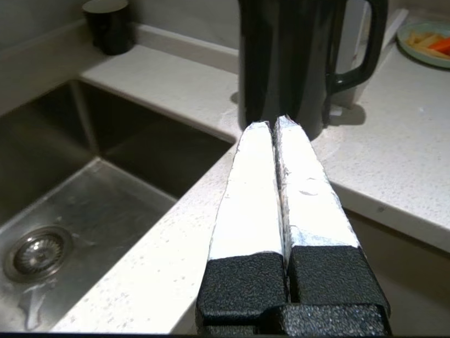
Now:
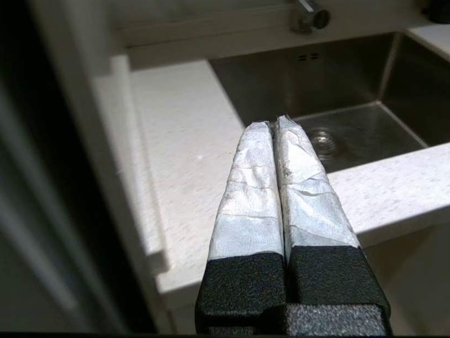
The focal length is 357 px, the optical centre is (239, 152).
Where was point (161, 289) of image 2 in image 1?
out of view
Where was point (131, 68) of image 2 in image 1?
out of view
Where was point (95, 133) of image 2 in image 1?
out of view
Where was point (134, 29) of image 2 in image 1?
out of view
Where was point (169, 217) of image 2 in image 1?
out of view
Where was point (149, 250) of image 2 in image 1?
out of view
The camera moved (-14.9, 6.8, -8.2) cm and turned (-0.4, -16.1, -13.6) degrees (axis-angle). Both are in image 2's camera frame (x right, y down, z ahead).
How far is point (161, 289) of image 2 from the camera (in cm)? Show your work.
Match in image 1: out of view, so can't triangulate
Depth by eye ≈ 36.4 cm
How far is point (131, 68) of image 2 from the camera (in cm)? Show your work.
Match in image 1: out of view, so can't triangulate
Depth by eye ≈ 70.9 cm
